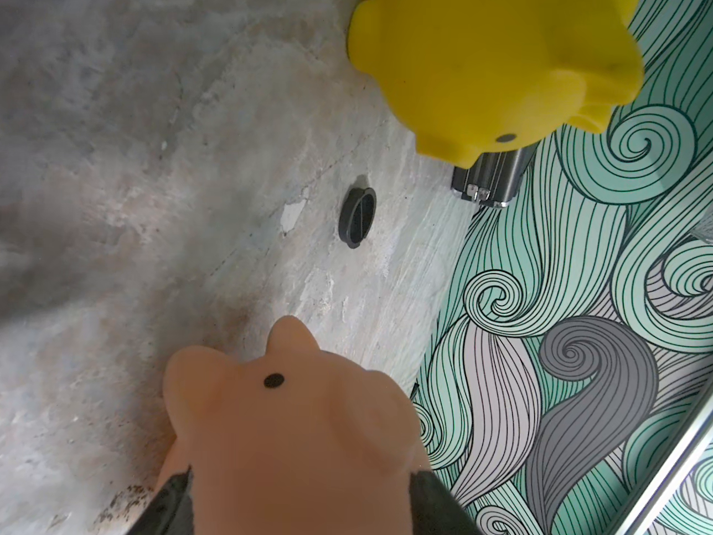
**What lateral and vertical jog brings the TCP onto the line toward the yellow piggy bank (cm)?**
Right: 6.8 centimetres, up: 9.9 centimetres.

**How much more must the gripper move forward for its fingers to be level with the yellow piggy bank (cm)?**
9.2 centimetres.

